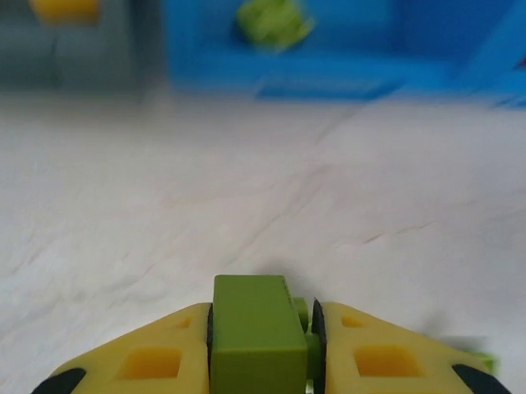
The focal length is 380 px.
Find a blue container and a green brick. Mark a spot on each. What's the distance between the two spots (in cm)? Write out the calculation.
Blue container: at (411, 19), depth ≈ 22.1 cm
Green brick: at (259, 355), depth ≈ 7.1 cm
Difference in the image plane ≈ 15.5 cm
Depth difference = 22.1 - 7.1 = 15.0 cm
Straight-line distance = √(difference in the image plane² + depth difference²) = √(15.5² + 15.0²) = 21.6 cm
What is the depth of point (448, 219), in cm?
25.3
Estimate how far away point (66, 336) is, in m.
0.205
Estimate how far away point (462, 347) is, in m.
0.254
